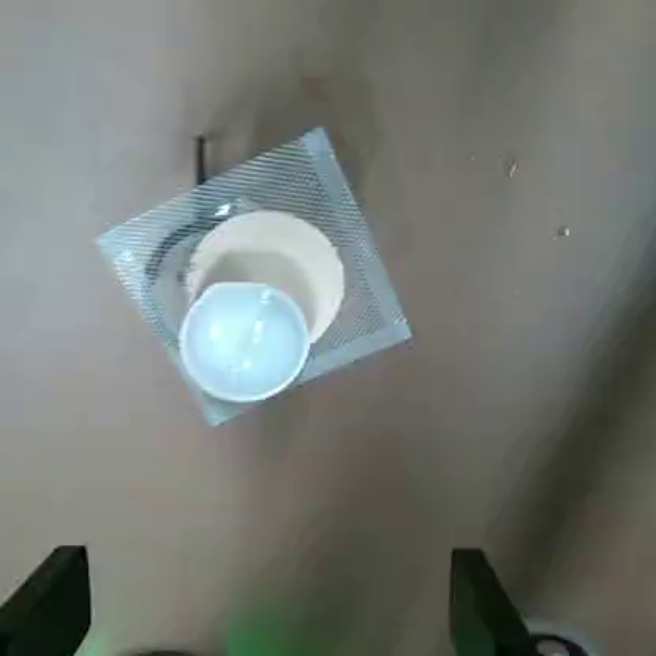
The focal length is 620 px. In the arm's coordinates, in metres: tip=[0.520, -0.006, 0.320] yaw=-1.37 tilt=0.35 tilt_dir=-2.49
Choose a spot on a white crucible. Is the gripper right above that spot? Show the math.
White crucible: at (247, 342)
Spot straight below the gripper: (241, 314)
Gap right in the image ≈ 0.002 m
Gap up in the image ≈ -0.015 m
Image right, in the arm's axes = (cos(yaw), sin(yaw)) = (cos(-1.37), sin(-1.37)) = (0.199, -0.980)
Image up, in the arm's axes = (-sin(yaw), cos(yaw)) = (0.980, 0.199)
Move = gap right · image right + gap up · image up = 0.002 · (0.199, -0.980) + (-0.015) · (0.980, 0.199) = (-0.014, -0.005) m
Goal = tip + move = (0.520, -0.006) + (-0.014, -0.005) = (0.506, -0.011) m
Distance to move = √((-0.014)² + (-0.005)²) = 0.015 m
Lined up (within 0.02 m)? 0.015 < 0.02, so yes
